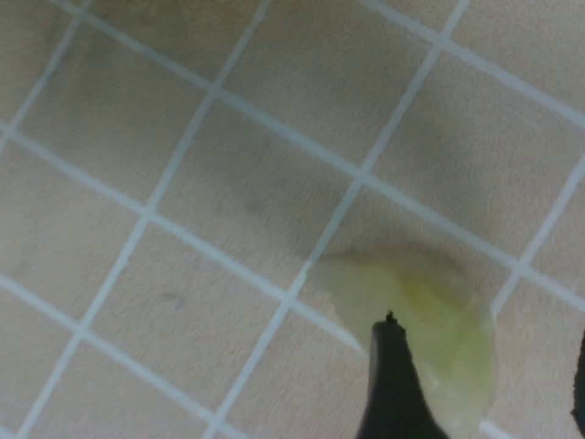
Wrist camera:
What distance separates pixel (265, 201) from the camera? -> Estimated at 17 cm.
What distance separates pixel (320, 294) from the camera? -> Estimated at 17 cm.
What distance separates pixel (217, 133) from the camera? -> Estimated at 18 cm.
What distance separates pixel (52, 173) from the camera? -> Estimated at 18 cm.
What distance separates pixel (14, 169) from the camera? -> Estimated at 18 cm.
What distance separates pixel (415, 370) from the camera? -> Estimated at 10 cm.
